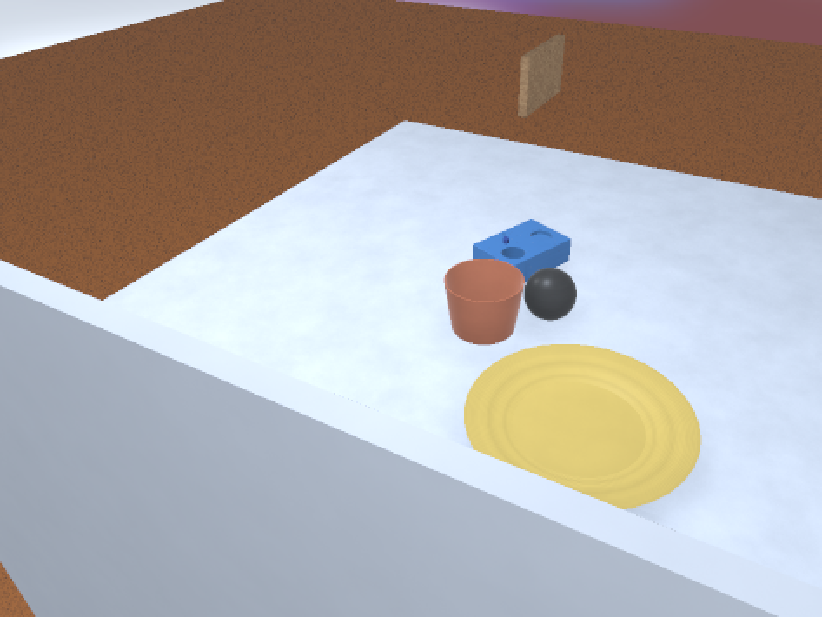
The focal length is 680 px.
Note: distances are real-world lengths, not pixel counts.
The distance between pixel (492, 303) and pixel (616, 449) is 8.4 inches.
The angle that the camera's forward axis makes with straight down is 55 deg.
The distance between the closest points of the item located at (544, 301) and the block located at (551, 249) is 1.6 inches.
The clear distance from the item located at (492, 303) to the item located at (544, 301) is 0.4 inches.
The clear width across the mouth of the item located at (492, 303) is 3.7 inches.
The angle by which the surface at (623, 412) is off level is 0 deg.
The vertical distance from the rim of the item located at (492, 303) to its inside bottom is 2.5 inches.
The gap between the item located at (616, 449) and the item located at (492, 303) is 1.6 inches.
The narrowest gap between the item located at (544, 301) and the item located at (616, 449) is 2.0 inches.
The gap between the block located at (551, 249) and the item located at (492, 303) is 1.8 inches.
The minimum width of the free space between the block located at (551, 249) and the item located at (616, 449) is 5.8 inches.
